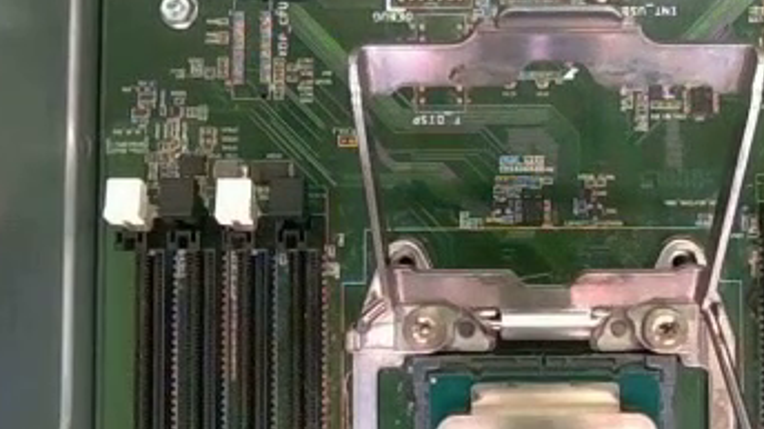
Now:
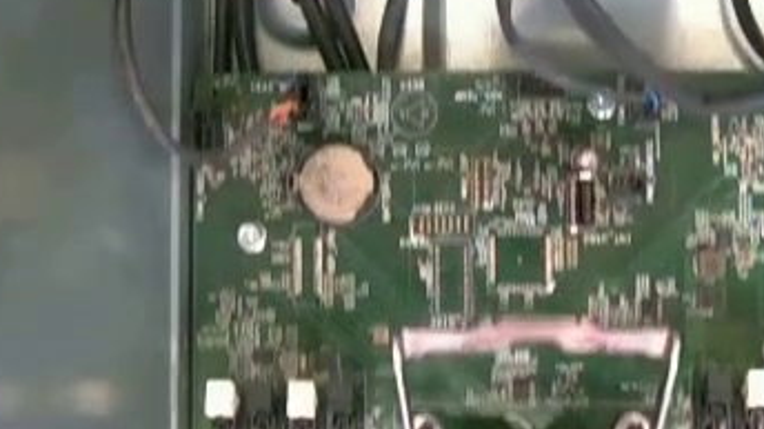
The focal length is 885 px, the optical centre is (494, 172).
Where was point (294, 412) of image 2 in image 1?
[225, 216]
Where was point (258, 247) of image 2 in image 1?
[188, 24]
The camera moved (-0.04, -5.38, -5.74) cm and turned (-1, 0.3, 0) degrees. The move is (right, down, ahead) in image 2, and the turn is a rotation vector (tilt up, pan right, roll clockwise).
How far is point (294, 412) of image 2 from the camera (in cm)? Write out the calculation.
Match in image 1: (225, 216)
Lens distortion: small
Corrected for the turn = (225, 216) rotated by (1, -0.3, 0) degrees = (220, 201)
Parallax in y = 201 - 412 = -211 px
Pixels from centre = 201 - 172 = 29 px
Depth = (focal length * move down - pixels from centre * move ahead) / parallax = (885 * (-5.38) - 29 * (-5.74)) / (-211) = (-4761.3 - (-166.46)) / (-211) = -4594.84 / (-211) = 21.8 cm
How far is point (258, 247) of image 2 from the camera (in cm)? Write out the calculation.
Match in image 1: (188, 24)
Lens distortion: small
Corrected for the turn = (188, 24) rotated by (1, -0.3, 0) degrees = (182, 8)
Parallax in y = 8 - 247 = -239 px
Pixels from centre = 8 - 172 = -164 px
Depth = (focal length * move down - pixels from centre * move ahead) / parallax = (885 * (-5.38) - (-164) * (-5.74)) / (-239) = (-4761.3 - 941.36) / (-239) = -5702.66 / (-239) = 23.9 cm
